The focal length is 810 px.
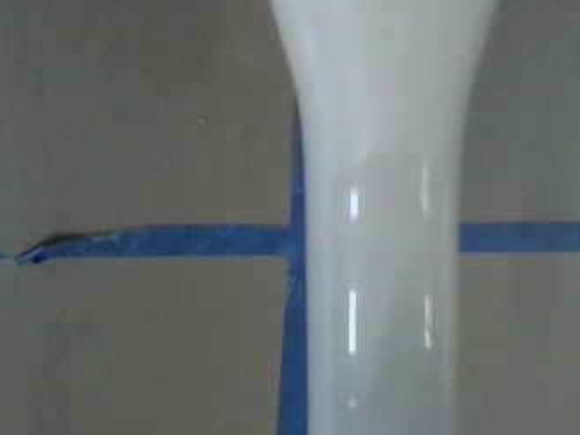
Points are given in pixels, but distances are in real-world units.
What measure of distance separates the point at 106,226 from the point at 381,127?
4.74 inches

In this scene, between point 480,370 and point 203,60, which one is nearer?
point 203,60

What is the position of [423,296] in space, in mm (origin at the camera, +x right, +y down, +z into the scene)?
(21, 13, 128)

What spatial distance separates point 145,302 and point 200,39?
0.078 meters

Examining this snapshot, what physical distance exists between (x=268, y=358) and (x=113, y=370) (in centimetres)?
4.6

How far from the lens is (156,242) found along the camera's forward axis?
0.228m

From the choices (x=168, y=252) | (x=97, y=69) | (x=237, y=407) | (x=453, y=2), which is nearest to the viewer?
(x=453, y=2)

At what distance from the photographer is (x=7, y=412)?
0.813 feet

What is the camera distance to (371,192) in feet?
0.410

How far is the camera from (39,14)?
7.82 inches

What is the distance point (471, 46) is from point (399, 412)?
0.059 metres

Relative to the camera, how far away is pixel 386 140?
0.124 metres

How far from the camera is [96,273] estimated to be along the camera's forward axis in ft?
0.757

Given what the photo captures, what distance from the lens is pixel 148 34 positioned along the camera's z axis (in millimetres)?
203

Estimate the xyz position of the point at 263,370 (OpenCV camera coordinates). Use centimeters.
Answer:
(-0.8, 4.7, 25.1)

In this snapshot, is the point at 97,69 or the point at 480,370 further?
the point at 480,370

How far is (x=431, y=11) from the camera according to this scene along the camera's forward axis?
0.123 meters

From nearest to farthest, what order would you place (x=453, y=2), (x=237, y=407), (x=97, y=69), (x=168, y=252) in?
(x=453, y=2) → (x=97, y=69) → (x=168, y=252) → (x=237, y=407)

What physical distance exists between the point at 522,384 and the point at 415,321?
0.499 ft

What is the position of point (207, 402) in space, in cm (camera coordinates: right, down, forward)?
(-2.6, 5.7, 25.4)

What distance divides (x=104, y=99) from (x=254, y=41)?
41mm

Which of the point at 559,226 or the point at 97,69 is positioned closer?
the point at 97,69

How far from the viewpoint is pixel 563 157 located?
0.230 meters
